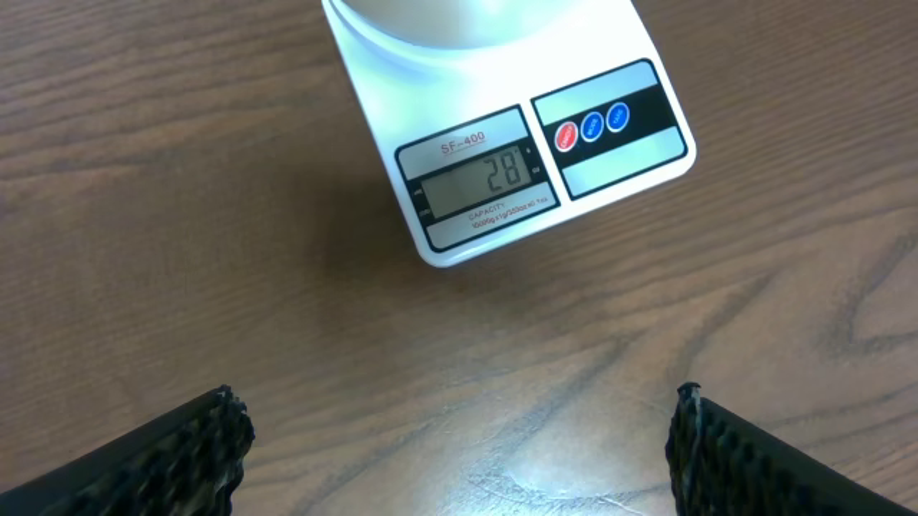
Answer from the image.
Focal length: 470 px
<question>Give me the in-plane correction for aiming the gripper at the scale at x=531, y=128. I need it in m. Round it. Reply in plain English.</question>
<answer>Relative to where the gripper currently aims, the scale at x=531, y=128 lies 0.04 m right and 0.03 m up.</answer>
<question>Guess how far the scale at x=531, y=128 is from the lens. I need it in m. Round it. Reply in plain English.</question>
<answer>From the lens, the scale at x=531, y=128 is about 0.23 m away.</answer>
<question>How far is it from the fingertips to the display at x=489, y=177, in m? Round it. Reply in plain English.</question>
<answer>Right now, the display at x=489, y=177 is 0.15 m from the gripper tips.</answer>
